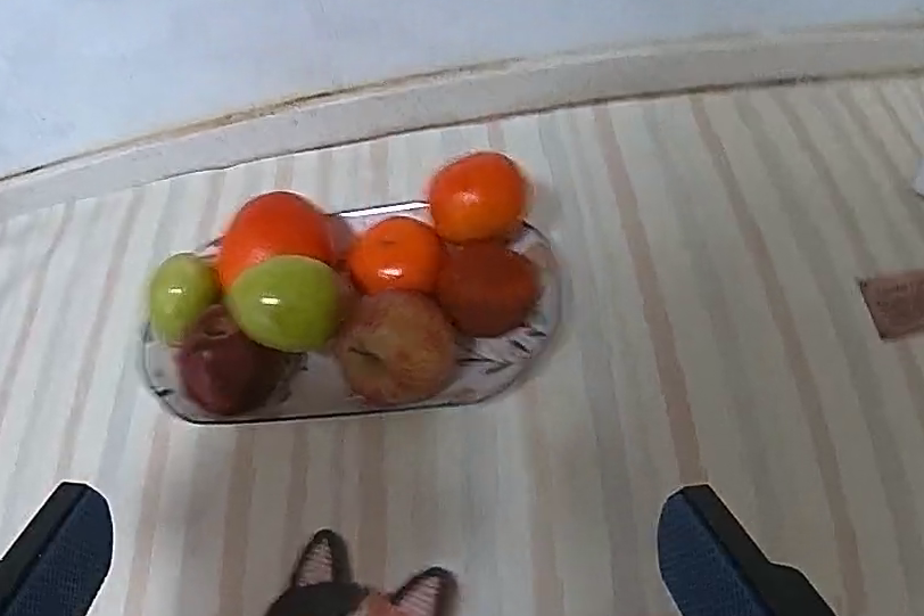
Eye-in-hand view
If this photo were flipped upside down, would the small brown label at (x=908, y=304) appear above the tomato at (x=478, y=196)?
Yes
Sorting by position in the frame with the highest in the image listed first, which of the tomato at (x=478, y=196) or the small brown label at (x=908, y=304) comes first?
The tomato
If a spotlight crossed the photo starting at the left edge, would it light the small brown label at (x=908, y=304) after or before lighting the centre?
After
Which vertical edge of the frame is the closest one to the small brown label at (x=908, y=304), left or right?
Right
